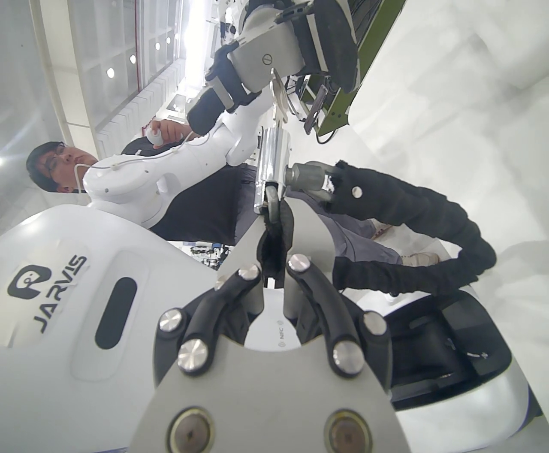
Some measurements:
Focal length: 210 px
### How far away does pixel x=457, y=421 sit from the point where this was shot? Give it in millimetres. Return JSON.
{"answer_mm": 544}

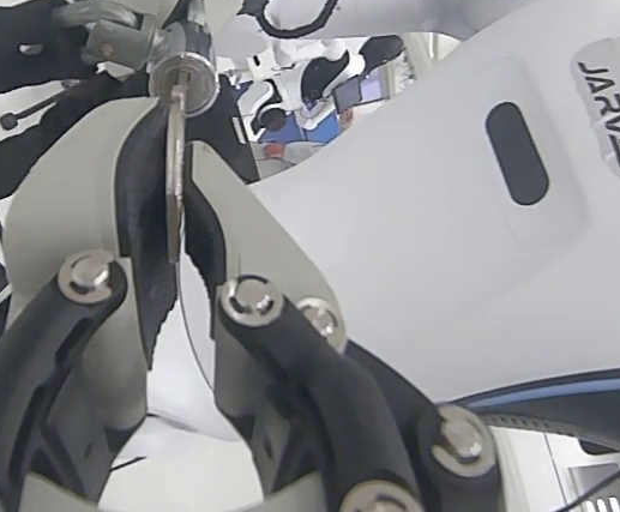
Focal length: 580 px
### How far away does pixel x=503, y=206 sit from the point where this was shot? Give it in millimetres. Return JSON.
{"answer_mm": 367}

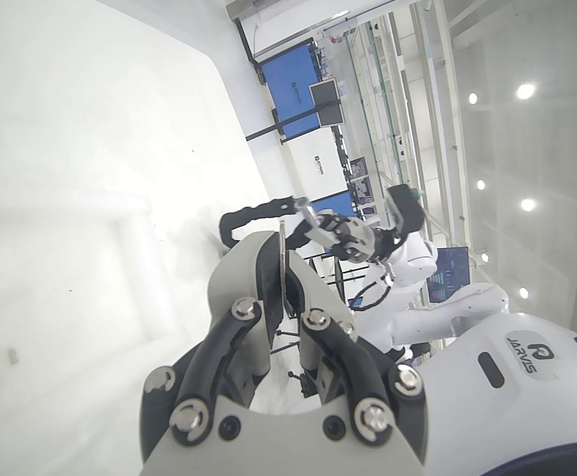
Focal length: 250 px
### How far away does pixel x=59, y=430 sit from the point where this was shot? Give it in millimetres. Return JSON.
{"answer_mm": 157}

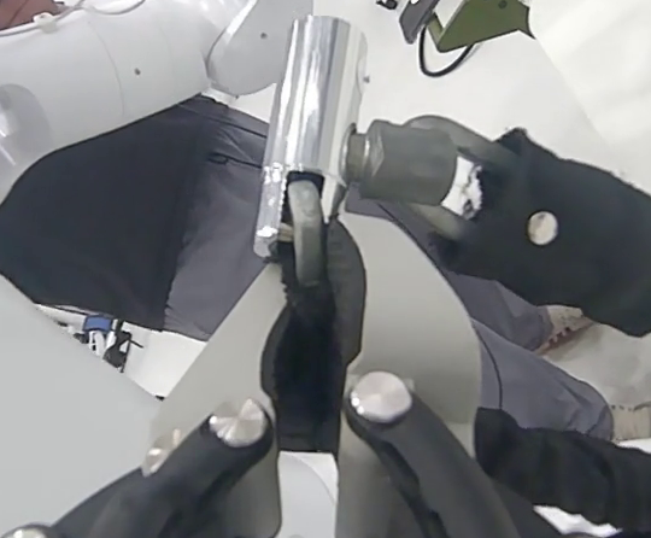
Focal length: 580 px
### How far away does pixel x=42, y=261 sit from the point where this was shot? Give it in millimetres. Return JSON.
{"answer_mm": 772}

